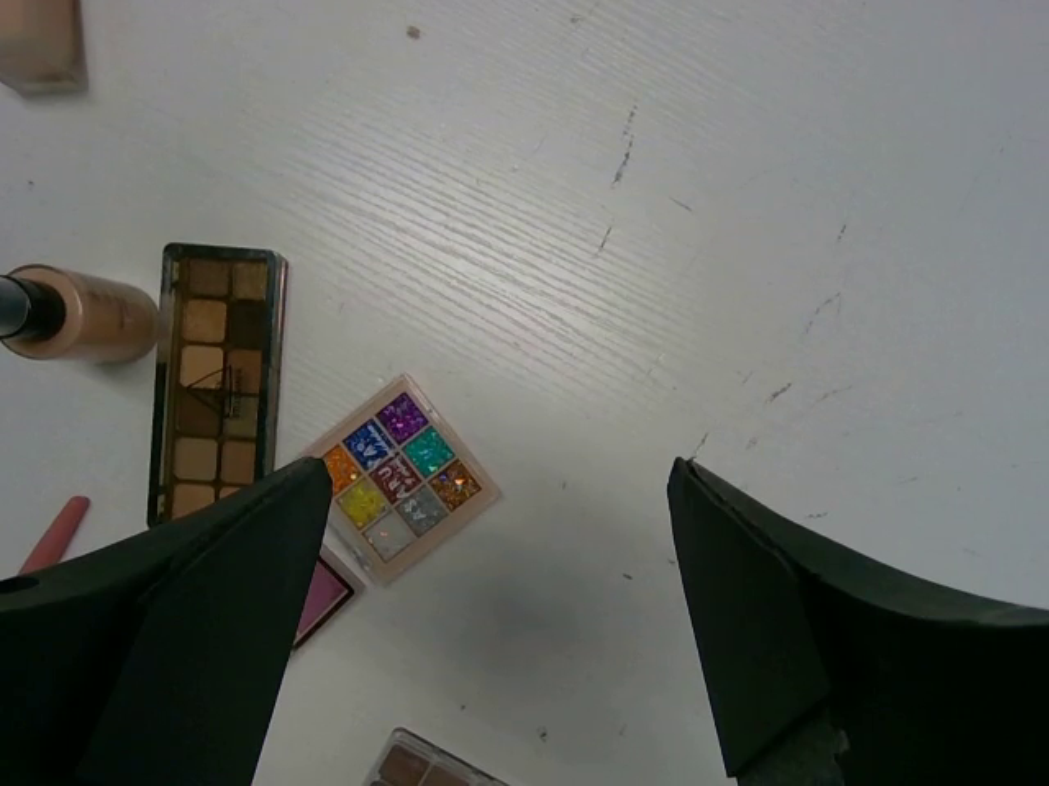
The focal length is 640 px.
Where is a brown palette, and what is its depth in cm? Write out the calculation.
Pixel: (223, 293)
Opposite edges: (157, 384), (278, 392)
Size in pixels = √((278 − 157)² + (392 − 384)²) = 121 px
Physical size ≈ 5.5 cm
Depth = focal length × physical size ÷ size in pixels = 640 × 5.5 ÷ 121 = 29.1 cm
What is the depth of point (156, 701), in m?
0.081
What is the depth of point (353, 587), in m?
0.294
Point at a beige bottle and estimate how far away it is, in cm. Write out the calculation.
Pixel: (56, 311)
Opposite edges: (77, 357), (79, 273)
Size in pixels = √((79 − 77)² + (357 − 273)²) = 84 px
Physical size ≈ 3.2 cm
Depth = focal length × physical size ÷ size in pixels = 640 × 3.2 ÷ 84 = 24.4 cm
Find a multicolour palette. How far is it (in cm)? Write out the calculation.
Pixel: (410, 483)
Opposite edges: (346, 420), (441, 541)
Size in pixels = √((441 − 346)² + (541 − 420)²) = 154 px
Physical size ≈ 7.0 cm
Depth = focal length × physical size ÷ size in pixels = 640 × 7.0 ÷ 154 = 29.1 cm
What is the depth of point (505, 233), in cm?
29.1
